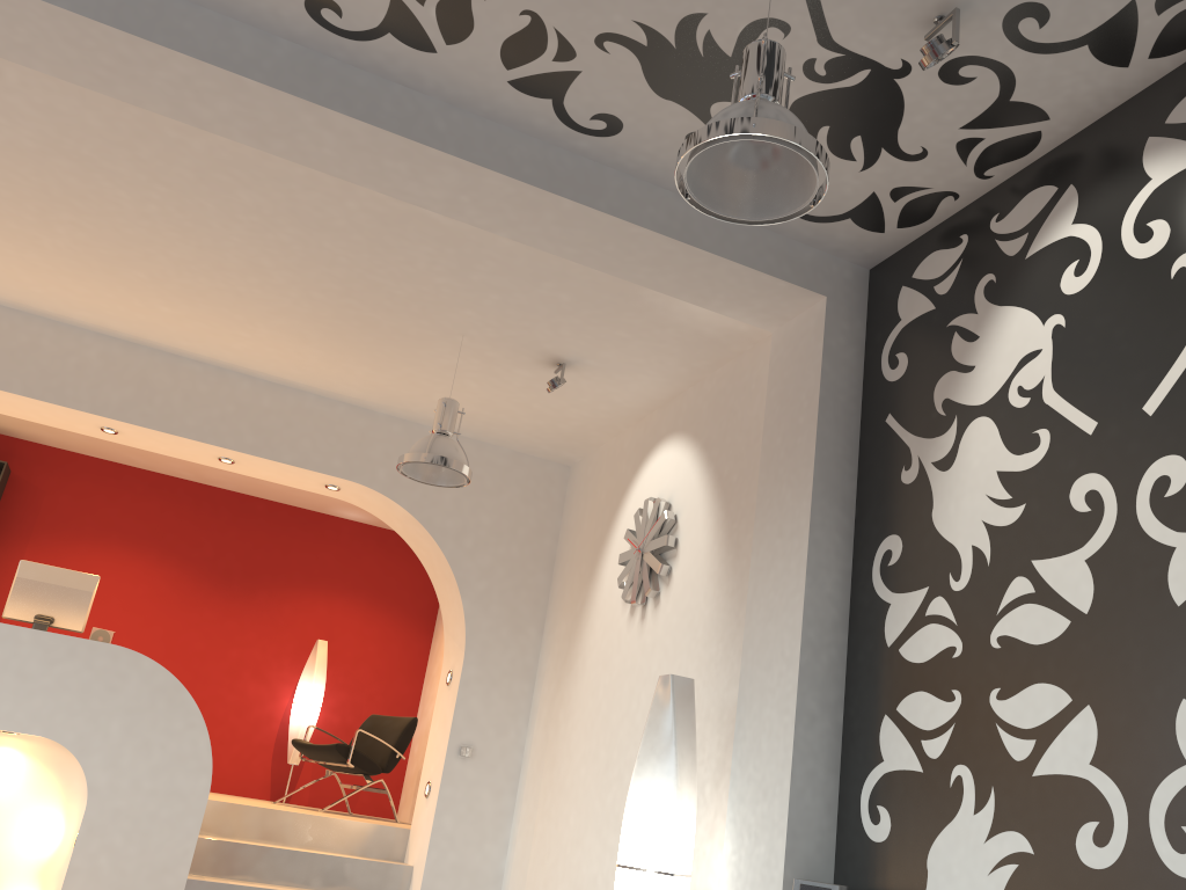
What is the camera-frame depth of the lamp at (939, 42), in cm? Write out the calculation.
Edge pixels: (960, 10), (920, 67)
Real span parallel to the image plane ≈ 20.0 cm
Span in pixels = √((960 - 920)² + (67 - 10)²) = 70 px
Focal length ≈ 1030 px
Distance = focal length · real span / span in pixels = 1030 · 20.0 / 70 = 294.3 cm
